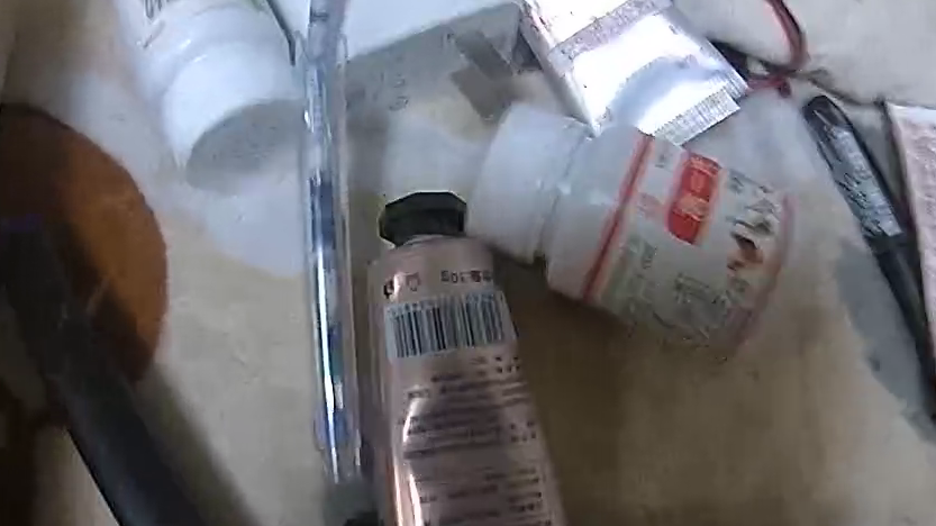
Q1. narrower than 0.01 metres, the small white bottle at <639, 228>? Return a boolean.
A1. False

Q2. What is the true length of the small white bottle at <639, 228>, not its size in pixels (m)? A rough figure will do.
A2. 0.05

